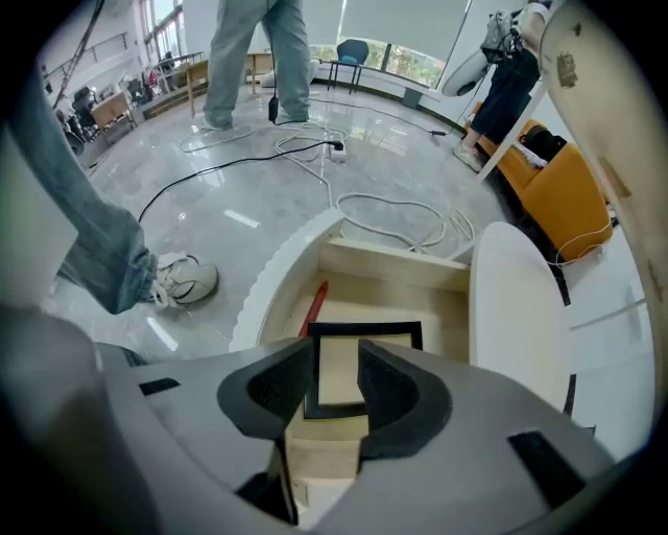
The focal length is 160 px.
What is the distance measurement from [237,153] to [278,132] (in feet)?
0.83

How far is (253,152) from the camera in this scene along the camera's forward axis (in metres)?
0.51

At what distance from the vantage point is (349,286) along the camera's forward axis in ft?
0.71

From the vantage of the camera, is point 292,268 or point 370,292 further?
point 370,292

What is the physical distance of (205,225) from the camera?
338 millimetres

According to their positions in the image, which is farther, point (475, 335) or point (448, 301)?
point (448, 301)

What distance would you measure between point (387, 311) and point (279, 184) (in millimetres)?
449

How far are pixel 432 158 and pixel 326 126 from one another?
2.045 ft

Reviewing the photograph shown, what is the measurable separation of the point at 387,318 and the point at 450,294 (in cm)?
12.9

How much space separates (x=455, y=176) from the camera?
2.255 feet

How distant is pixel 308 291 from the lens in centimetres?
20.8

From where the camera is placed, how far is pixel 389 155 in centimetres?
63.6

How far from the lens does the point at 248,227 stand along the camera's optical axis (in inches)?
13.89

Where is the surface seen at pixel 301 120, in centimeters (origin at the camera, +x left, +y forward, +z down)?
(20.0, 71.0, -78.9)

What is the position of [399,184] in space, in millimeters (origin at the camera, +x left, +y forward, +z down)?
(-229, 525, -279)

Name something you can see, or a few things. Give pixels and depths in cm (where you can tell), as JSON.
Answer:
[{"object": "round white table", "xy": [518, 304]}, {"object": "flat black-edged square", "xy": [340, 379], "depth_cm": 15.7}, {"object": "thin red stick", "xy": [312, 306], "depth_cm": 19.7}, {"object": "pale sneaker", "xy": [188, 280]}]

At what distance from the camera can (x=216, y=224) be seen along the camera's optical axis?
0.34 meters

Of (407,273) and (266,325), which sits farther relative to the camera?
(407,273)
